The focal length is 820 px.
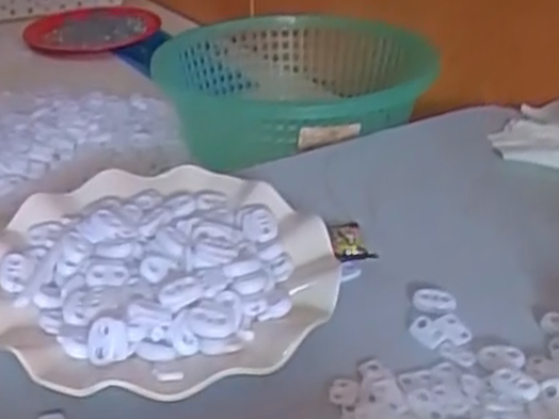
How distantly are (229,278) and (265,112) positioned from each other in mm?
280

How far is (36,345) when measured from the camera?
1.223 ft

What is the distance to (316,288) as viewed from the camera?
41.6 cm

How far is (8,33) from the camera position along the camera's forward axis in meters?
1.08

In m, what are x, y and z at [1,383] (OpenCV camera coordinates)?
(-0.130, 0.082, 0.382)

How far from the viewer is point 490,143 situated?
588 millimetres

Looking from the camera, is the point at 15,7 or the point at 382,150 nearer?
the point at 382,150

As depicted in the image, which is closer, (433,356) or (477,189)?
(433,356)

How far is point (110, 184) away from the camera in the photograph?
0.48 metres

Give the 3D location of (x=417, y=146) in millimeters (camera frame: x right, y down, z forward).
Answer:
(97, -44, 579)

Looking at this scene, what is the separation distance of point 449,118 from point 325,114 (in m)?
0.10

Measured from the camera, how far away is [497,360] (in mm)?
390

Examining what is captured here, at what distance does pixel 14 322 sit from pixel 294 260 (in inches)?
5.69

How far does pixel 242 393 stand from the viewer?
35.3 centimetres

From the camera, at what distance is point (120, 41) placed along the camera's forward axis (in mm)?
950

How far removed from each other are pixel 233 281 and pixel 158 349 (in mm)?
50

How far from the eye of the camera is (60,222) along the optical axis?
45.0cm

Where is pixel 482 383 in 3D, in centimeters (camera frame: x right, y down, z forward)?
(9.3, 8.0, 38.1)

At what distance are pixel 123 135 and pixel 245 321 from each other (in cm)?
33.8

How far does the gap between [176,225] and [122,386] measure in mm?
115

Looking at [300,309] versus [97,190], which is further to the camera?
[97,190]

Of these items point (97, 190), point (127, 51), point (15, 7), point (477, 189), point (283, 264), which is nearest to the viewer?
point (283, 264)

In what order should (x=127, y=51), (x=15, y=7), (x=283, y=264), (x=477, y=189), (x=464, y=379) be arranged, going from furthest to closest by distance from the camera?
(x=15, y=7)
(x=127, y=51)
(x=477, y=189)
(x=283, y=264)
(x=464, y=379)
